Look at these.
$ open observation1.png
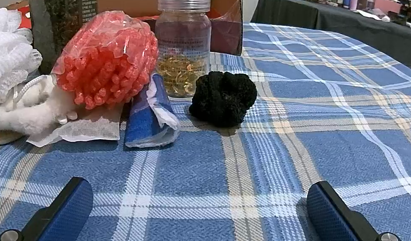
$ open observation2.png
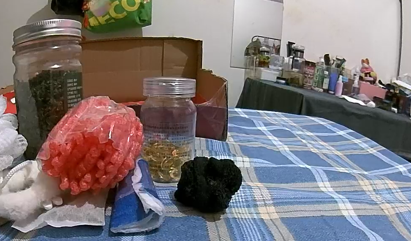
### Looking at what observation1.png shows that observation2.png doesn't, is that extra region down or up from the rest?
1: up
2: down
2

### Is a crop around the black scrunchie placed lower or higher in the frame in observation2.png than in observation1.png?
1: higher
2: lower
2

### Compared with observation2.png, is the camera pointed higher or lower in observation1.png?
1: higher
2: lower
2

